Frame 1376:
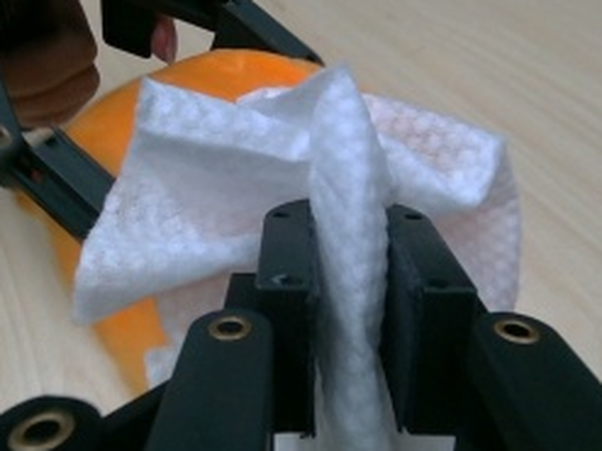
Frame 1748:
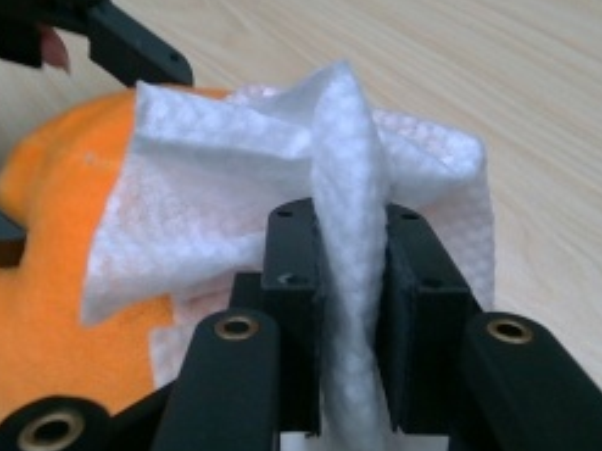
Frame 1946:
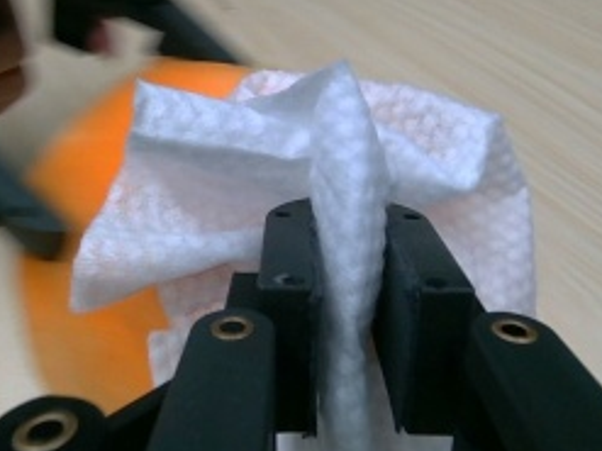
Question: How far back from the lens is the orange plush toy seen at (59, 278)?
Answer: Approx. 11.4cm.

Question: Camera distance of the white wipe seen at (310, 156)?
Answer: Approx. 9.6cm.

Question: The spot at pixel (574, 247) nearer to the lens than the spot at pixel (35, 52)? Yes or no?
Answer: Yes.

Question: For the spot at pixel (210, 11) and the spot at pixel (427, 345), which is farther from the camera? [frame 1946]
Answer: The spot at pixel (210, 11).

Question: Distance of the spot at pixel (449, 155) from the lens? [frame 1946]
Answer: Approx. 9.8cm.

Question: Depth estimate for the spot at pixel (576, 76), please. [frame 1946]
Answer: Approx. 31.5cm.

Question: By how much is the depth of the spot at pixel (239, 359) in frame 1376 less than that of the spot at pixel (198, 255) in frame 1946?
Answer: 4.0cm.

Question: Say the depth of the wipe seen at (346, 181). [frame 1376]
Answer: Approx. 8.7cm.

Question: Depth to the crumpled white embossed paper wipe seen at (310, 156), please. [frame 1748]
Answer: Approx. 9.8cm.

